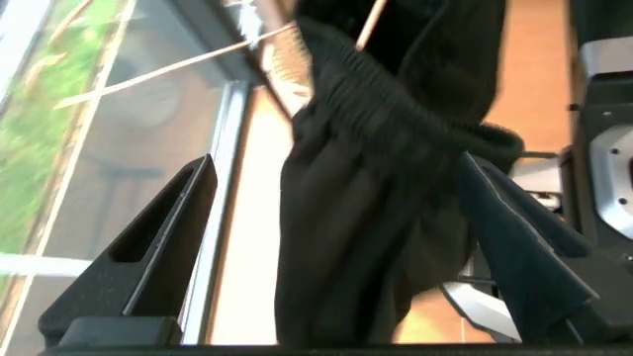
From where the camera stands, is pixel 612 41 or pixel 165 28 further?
pixel 165 28

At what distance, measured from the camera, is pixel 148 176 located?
1.078 metres

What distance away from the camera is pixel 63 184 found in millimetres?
796

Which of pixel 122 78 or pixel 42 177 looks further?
pixel 122 78

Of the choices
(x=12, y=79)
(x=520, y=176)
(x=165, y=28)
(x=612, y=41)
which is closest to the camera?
(x=612, y=41)

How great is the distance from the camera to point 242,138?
151.1 centimetres

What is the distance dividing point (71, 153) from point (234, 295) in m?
0.780

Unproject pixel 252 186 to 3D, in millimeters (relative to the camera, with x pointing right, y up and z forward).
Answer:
(-283, -46, 1420)

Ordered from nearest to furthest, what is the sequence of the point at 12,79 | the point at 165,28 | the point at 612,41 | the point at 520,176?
the point at 612,41
the point at 12,79
the point at 520,176
the point at 165,28

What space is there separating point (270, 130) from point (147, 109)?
1.807 feet

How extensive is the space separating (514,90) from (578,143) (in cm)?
96.6

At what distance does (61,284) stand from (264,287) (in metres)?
0.666

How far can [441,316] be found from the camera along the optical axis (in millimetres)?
1098

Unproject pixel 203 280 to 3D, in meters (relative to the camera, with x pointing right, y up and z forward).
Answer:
(-0.457, -0.420, 1.283)

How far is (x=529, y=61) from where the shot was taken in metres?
1.276

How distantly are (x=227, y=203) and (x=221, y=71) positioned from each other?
2.022 feet

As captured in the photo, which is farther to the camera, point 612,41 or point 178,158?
point 178,158

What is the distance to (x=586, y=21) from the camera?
438 mm

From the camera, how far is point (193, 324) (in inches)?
48.72

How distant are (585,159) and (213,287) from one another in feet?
4.178

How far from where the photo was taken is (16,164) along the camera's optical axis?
69.3 centimetres

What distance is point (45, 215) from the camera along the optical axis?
755 mm

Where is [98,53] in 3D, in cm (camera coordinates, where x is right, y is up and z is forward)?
(-60.6, 33.7, 88.1)
